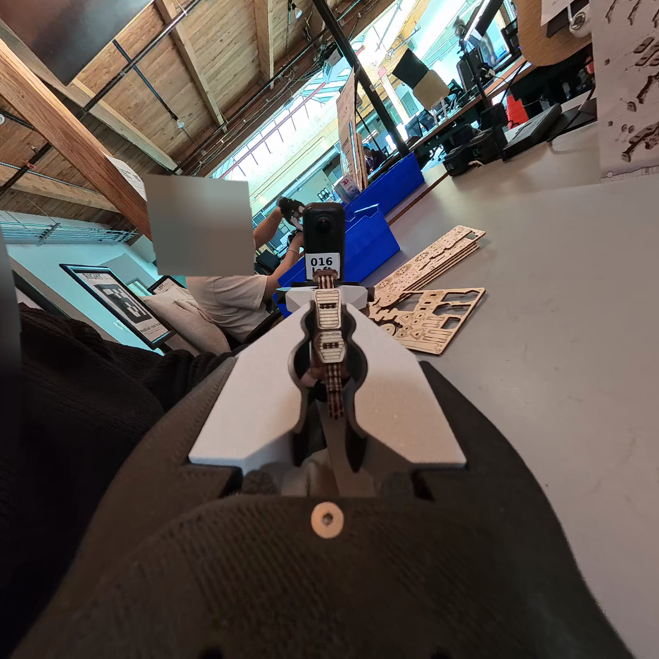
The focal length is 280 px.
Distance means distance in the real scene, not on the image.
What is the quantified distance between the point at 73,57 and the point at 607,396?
281.8 cm

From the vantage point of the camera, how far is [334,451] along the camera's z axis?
0.257 meters

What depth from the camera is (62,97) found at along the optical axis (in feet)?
9.270

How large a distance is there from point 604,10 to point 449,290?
26.3cm

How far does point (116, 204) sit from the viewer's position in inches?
66.11

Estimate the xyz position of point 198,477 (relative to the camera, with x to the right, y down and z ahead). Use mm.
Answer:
(-29, 32, 60)

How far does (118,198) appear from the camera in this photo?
166.8cm

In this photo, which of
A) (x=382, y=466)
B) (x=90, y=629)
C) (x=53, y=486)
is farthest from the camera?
(x=53, y=486)

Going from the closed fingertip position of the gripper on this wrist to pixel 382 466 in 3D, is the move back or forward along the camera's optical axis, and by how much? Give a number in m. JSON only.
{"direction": "back", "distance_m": 0.083}

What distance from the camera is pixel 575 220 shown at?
0.276 meters

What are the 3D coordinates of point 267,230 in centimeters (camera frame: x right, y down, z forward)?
(-27.8, -44.3, 124.2)

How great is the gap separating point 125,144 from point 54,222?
1507 mm

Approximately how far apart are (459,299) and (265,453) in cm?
29.6

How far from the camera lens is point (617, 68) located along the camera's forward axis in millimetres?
246

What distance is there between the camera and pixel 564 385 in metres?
0.168

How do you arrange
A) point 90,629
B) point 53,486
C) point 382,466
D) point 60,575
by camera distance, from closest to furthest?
point 90,629 → point 382,466 → point 60,575 → point 53,486

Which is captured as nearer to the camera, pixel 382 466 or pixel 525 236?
pixel 382 466

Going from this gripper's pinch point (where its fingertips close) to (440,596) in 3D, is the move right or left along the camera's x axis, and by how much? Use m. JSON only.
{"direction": "right", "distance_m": 0.017}

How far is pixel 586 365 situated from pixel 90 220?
6.561 metres

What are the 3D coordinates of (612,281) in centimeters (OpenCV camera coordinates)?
(20.3, -3.4, 19.8)

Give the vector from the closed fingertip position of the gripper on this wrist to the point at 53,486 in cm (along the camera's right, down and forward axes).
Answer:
(-20.5, 13.1, 5.2)

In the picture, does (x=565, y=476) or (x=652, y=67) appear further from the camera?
(x=652, y=67)

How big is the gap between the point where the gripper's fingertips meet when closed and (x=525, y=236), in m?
0.290

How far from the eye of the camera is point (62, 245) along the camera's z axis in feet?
12.979

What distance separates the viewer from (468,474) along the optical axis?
0.201 feet

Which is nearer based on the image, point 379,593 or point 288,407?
point 379,593

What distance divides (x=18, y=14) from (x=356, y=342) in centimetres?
288.2
